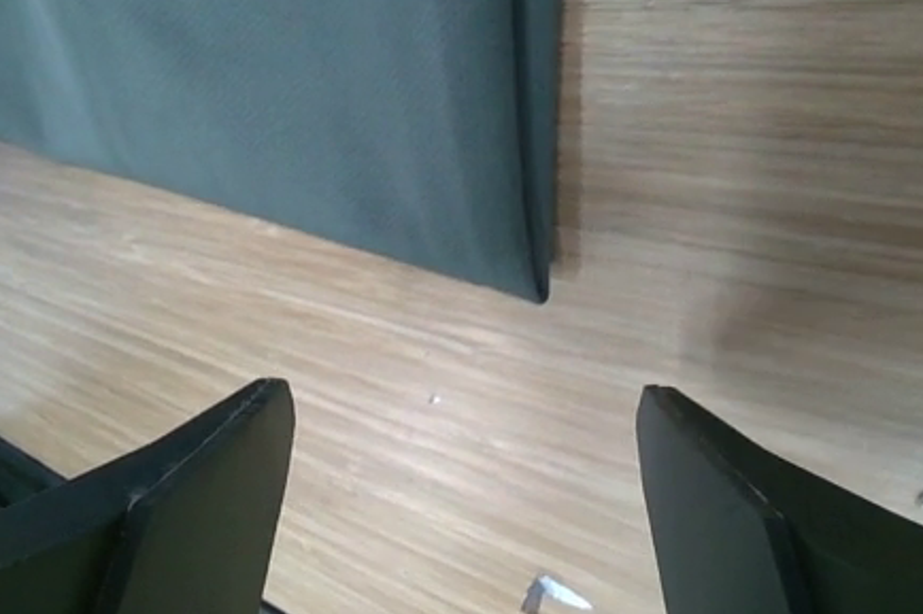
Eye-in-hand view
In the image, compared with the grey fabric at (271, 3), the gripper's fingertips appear lower.
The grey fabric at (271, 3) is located 87 millimeters from the end effector's fingertips.
